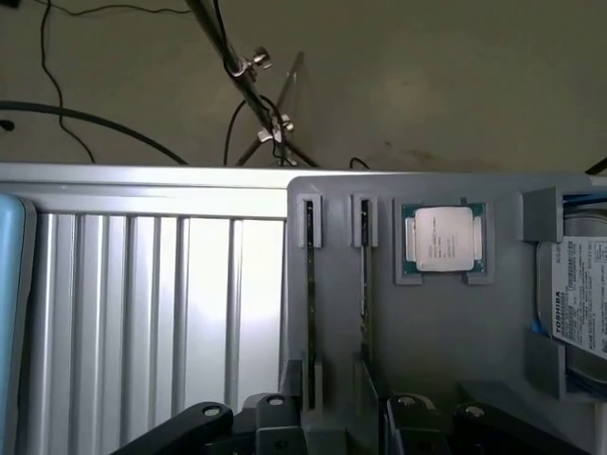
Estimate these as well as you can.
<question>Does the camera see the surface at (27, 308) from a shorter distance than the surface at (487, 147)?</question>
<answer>yes</answer>
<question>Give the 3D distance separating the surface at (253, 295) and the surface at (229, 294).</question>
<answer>18 millimeters</answer>
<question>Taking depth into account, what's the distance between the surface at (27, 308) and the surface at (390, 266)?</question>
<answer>271 millimeters</answer>
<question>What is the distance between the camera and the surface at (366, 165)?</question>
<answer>1144 millimeters</answer>
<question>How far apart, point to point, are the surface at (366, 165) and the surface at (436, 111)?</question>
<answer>272 millimeters</answer>
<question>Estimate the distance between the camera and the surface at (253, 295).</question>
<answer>274 millimeters</answer>
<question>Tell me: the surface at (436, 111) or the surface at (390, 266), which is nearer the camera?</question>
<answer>the surface at (390, 266)</answer>
